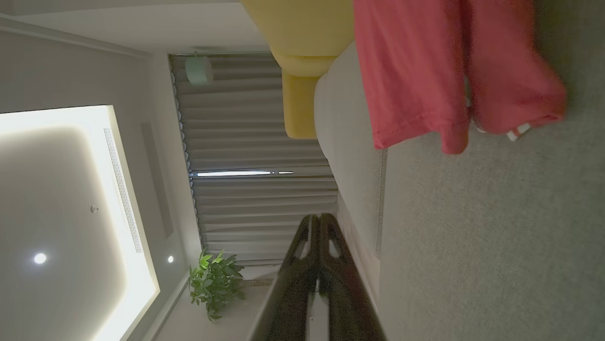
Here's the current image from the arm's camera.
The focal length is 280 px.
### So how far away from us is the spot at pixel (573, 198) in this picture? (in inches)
~4.4 in

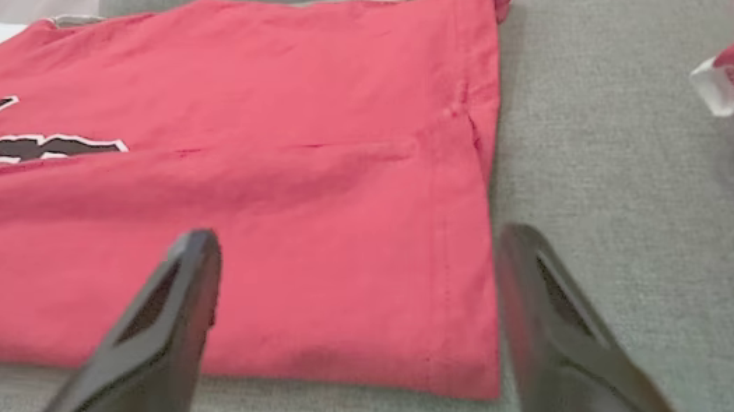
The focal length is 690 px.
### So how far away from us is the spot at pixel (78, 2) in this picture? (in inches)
~54.7 in

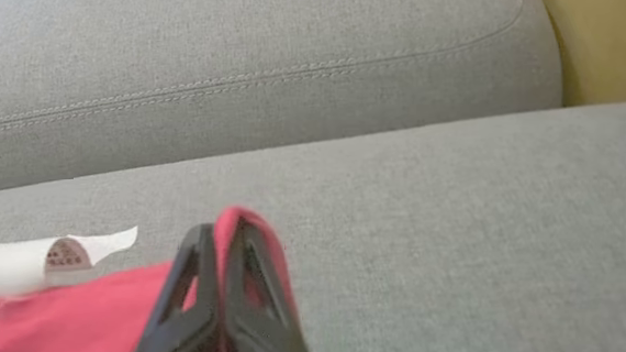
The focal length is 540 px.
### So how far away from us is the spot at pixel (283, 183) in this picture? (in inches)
~11.0 in

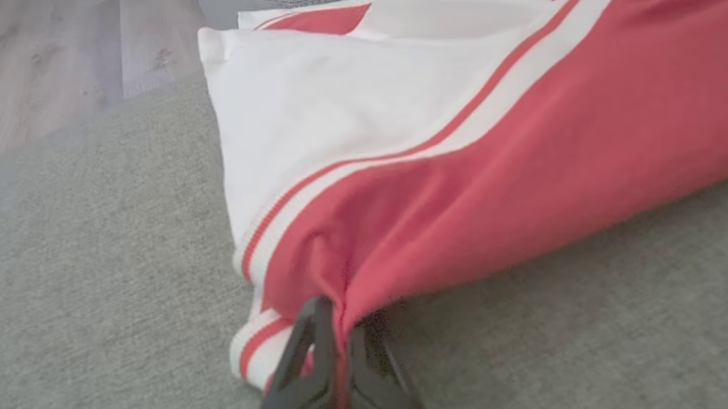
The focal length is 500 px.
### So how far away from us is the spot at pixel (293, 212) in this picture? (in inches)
~4.7 in

